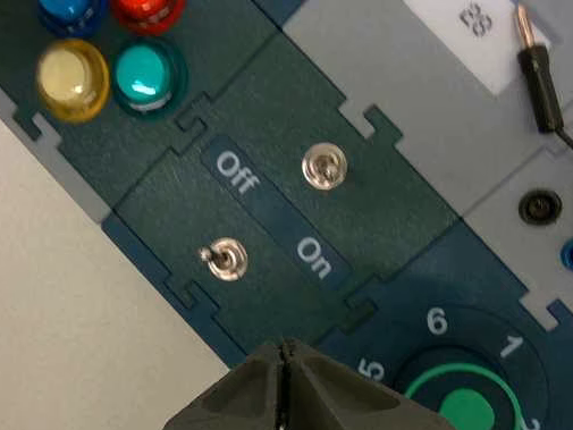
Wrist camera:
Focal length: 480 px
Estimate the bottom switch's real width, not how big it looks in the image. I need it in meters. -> About 0.017 meters
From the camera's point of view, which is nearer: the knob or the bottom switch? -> The knob
